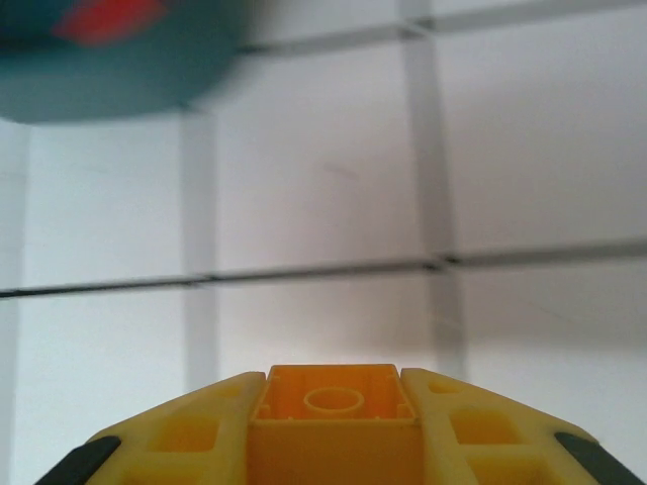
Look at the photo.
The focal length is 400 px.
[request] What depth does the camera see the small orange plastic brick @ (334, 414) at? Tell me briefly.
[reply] Maybe 0.08 m.
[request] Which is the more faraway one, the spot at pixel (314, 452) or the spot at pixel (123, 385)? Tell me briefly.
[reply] I think the spot at pixel (123, 385).
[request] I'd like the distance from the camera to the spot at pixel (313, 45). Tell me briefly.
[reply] 0.17 m.
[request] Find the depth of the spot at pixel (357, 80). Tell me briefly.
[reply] That's 0.17 m.
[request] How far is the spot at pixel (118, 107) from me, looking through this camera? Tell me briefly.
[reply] Looks like 0.17 m.
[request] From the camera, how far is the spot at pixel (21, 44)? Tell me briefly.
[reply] It's roughly 0.19 m from the lens.
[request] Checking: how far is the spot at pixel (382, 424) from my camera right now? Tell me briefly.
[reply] About 0.07 m.
